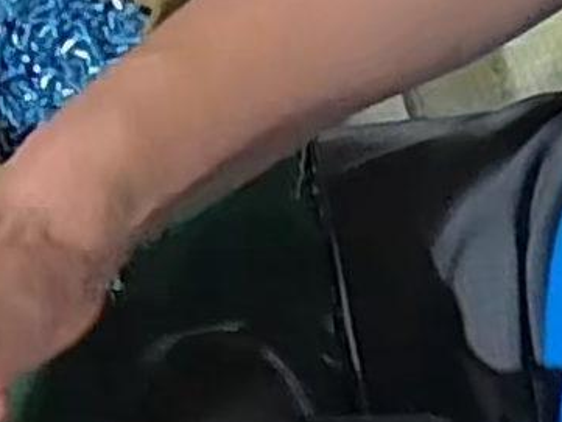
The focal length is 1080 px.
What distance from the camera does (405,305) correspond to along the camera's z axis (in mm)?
465

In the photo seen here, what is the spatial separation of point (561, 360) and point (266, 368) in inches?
5.88

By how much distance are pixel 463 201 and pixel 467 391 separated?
0.080 m

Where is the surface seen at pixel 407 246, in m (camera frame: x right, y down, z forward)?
(0.053, 0.015, 0.466)

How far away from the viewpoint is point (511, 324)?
17.34 inches

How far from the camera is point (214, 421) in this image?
33.2cm

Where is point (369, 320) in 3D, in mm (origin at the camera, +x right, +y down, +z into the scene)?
(37, 46, 465)

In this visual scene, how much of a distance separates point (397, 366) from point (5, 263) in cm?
25.3

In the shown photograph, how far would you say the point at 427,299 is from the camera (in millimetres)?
465

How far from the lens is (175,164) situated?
282 mm

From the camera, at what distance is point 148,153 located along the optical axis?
27.6cm

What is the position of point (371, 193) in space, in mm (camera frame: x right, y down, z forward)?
(38, -7, 470)

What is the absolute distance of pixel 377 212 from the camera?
1.536ft

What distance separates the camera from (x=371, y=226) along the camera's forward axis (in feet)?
1.531

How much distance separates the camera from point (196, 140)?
0.284 meters
